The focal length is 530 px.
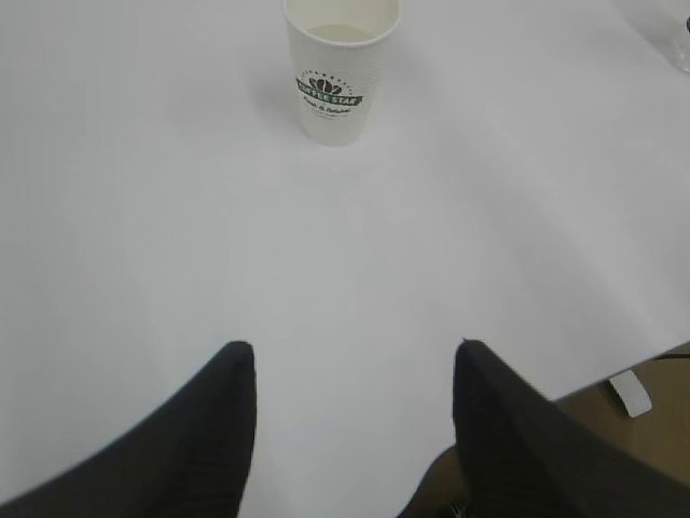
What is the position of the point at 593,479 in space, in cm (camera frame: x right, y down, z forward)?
(3.2, 3.1, 6.9)

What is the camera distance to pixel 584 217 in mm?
452

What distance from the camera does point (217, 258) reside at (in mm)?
403

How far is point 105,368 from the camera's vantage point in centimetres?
35.1

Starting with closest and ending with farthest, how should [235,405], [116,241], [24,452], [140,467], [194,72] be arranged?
[140,467], [235,405], [24,452], [116,241], [194,72]

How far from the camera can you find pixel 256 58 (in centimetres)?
52.7

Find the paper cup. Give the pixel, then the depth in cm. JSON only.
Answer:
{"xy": [336, 79], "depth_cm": 39.8}

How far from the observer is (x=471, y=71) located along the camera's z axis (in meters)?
0.54

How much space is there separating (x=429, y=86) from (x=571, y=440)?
1.598 ft

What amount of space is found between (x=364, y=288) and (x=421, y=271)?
0.05m

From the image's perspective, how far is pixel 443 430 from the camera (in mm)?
348

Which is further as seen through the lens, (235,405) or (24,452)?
(24,452)

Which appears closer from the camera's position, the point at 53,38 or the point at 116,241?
the point at 116,241

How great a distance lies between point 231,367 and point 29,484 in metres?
0.29

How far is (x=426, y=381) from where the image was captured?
364 mm

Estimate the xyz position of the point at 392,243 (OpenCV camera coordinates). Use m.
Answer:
(0.038, 0.002, 0.423)

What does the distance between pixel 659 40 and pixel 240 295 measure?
544mm

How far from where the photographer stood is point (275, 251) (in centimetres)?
41.0
